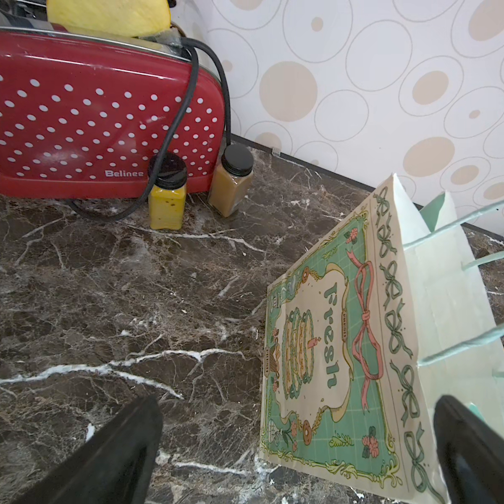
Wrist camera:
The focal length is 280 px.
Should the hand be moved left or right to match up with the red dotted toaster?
Left, as far as I can tell.

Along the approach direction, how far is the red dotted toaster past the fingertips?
Roughly 9.4 inches.

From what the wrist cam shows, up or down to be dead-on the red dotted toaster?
Up, in the image.

